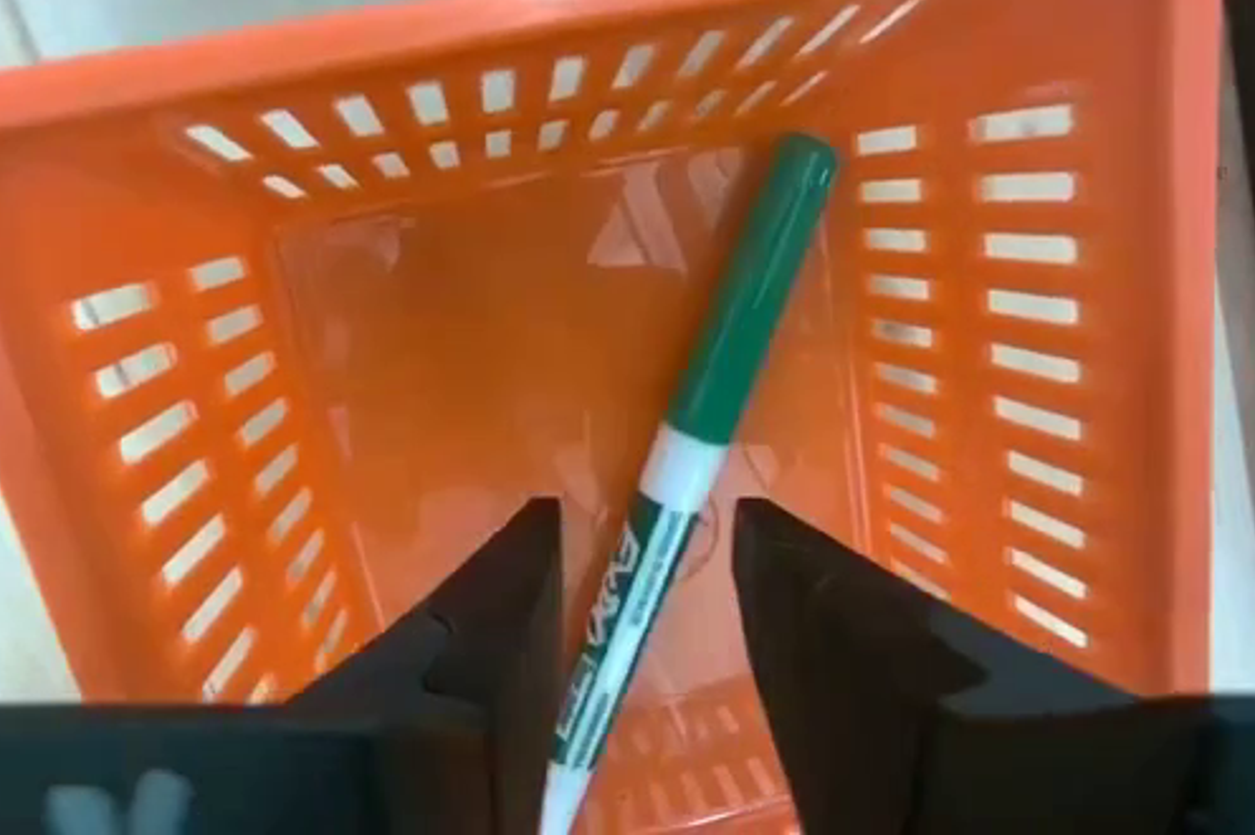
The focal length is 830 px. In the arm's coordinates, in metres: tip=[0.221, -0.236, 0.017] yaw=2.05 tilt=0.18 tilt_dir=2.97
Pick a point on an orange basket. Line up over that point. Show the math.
Orange basket: at (89, 393)
Where the gripper would land: (614, 457)
Gap right in the image ≈ -0.059 m
Gap up in the image ≈ 0.023 m
Image right, in the arm's axes = (cos(yaw), sin(yaw)) = (cos(2.05), sin(2.05)) = (-0.461, 0.887)
Image up, in the arm's axes = (-sin(yaw), cos(yaw)) = (-0.887, -0.461)
Move = gap right × image right + gap up × image up = -0.059 × (-0.461, 0.887) + 0.023 × (-0.887, -0.461) = (0.007, -0.063) m
Goal = tip + move = (0.221, -0.236) + (0.007, -0.063) = (0.228, -0.299) m
Distance to move = √(0.007² + (-0.063)²) = 0.063 m
Already lined up (within 0.02 m)? 0.063 ≥ 0.02, so no
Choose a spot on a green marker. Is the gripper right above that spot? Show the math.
Green marker: at (699, 441)
Where the gripper would land: (614, 457)
Gap right in the image ≈ 0.012 m
Gap up in the image ≈ 0.005 m
Image right, in the arm's axes = (cos(yaw), sin(yaw)) = (cos(2.05), sin(2.05)) = (-0.461, 0.887)
Image up, in the arm's axes = (-sin(yaw), cos(yaw)) = (-0.887, -0.461)
Move = gap right × image right + gap up × image up = 0.012 × (-0.461, 0.887) + 0.005 × (-0.887, -0.461) = (-0.010, 0.008) m
Goal = tip + move = (0.221, -0.236) + (-0.010, 0.008) = (0.211, -0.228) m
Distance to move = √((-0.010)² + 0.008²) = 0.013 m
Lined up (within 0.02 m)? 0.013 < 0.02, so yes
